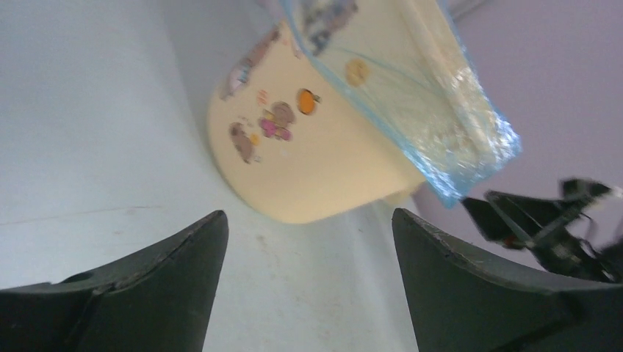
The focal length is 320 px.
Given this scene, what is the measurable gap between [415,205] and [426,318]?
2.550ft

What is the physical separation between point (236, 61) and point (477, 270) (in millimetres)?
437

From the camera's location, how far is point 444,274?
9.1 cm

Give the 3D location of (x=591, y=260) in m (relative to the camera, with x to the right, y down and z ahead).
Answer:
(0.370, 0.111, 0.416)

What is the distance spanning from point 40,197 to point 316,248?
288 millimetres

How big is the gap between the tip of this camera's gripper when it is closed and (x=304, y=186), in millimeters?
147

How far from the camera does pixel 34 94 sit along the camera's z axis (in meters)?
0.221

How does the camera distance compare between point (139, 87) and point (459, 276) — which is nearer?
point (459, 276)

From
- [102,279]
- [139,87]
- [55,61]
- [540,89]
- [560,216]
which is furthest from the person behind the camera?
[540,89]

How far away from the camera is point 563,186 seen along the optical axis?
47.2 centimetres

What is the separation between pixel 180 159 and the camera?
0.977 ft

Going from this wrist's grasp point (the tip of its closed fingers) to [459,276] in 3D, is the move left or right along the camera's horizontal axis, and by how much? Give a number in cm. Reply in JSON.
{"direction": "right", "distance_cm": 4.0}

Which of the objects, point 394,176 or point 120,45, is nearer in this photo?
point 394,176

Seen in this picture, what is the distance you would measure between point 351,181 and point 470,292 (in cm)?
20.4

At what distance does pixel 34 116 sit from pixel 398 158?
265 millimetres

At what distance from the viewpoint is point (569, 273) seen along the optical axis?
0.415 m

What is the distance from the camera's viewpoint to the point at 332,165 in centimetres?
27.3

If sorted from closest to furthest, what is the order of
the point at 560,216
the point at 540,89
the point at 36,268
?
the point at 36,268 < the point at 560,216 < the point at 540,89

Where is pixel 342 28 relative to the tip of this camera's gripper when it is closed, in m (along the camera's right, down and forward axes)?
(0.023, -0.127, 0.082)

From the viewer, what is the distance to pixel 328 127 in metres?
0.258

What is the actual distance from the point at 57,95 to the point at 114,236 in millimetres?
114

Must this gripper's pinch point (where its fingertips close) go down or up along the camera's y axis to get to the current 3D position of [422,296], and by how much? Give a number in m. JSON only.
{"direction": "down", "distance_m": 0.024}

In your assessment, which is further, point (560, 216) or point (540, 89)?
point (540, 89)

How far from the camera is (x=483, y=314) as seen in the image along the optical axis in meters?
0.071

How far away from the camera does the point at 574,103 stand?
70.0 centimetres

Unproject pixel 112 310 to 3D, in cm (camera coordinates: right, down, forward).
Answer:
(-4.1, 2.7, 6.4)

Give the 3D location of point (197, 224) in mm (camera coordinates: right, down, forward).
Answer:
(-43, 18, 118)
